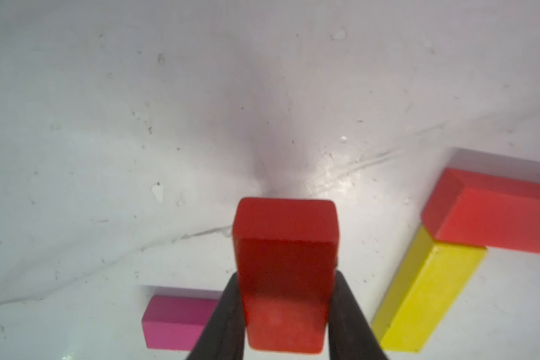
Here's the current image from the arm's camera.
[request] What width must the gripper clear to close on the red block located at (285, 233) in millimeters? Leave out the unit.
[reply] 29
[request] Which is nearer to the camera, would you say: the red block located at (285, 233) or the magenta block located at (176, 317)?
[reply] red block
[request] Give me the depth of the yellow block located at (437, 269). Report lengths in millimeters. Leave out the unit.
[reply] 128
